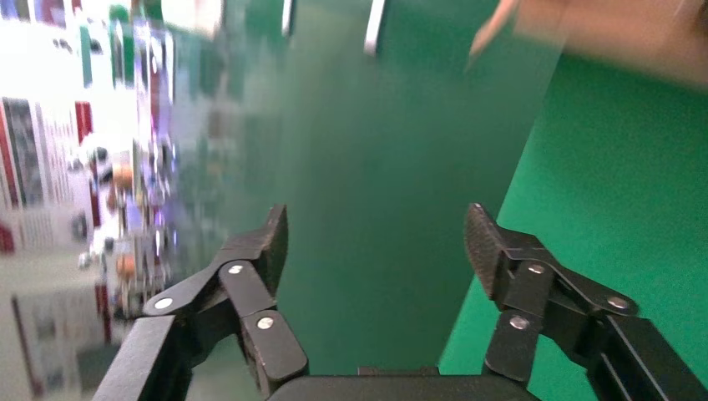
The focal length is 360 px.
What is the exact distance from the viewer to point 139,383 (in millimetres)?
76

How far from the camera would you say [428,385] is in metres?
0.071

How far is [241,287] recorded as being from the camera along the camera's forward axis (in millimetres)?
103

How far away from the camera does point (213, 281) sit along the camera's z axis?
0.365 feet

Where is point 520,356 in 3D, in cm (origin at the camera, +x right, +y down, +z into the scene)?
(3.7, 3.3, 8.0)

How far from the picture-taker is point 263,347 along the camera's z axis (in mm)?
83

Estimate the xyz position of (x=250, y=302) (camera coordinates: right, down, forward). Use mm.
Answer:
(-28, 26, 98)

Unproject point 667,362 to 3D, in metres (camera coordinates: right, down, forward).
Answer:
(0.070, 0.035, 0.081)

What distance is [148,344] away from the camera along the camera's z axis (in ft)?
0.280

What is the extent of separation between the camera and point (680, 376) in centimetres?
7.7

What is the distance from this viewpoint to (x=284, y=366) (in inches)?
3.08

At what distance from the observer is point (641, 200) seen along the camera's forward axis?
0.225 meters
